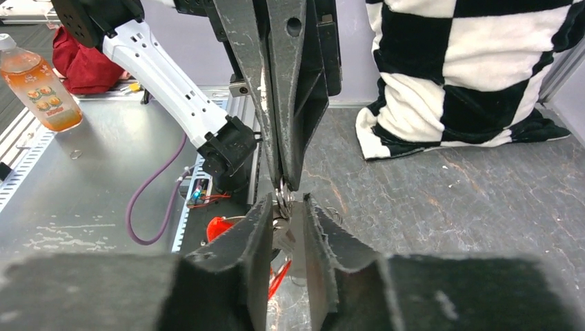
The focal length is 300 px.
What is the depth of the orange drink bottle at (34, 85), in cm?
55.9
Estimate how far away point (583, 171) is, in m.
0.598
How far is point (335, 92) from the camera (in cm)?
20.2
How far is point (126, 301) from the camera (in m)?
0.031
